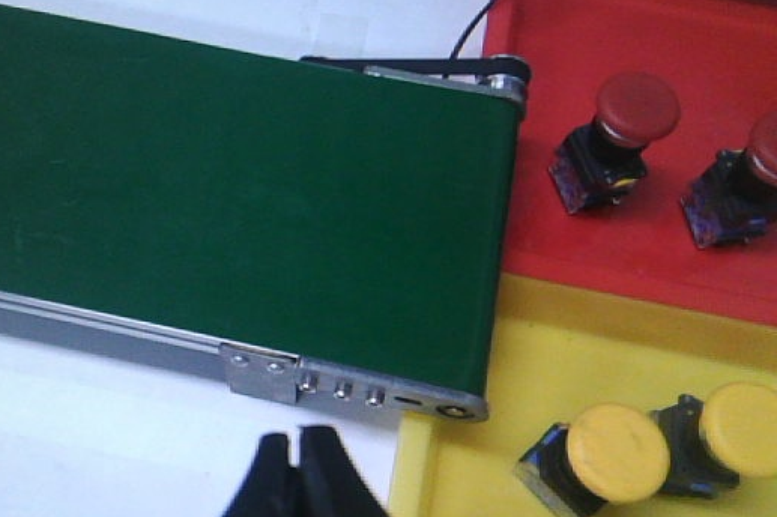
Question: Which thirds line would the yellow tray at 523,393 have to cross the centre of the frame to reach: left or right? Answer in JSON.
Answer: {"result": "left"}

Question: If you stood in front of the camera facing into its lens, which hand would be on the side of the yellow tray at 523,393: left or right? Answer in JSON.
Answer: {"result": "left"}

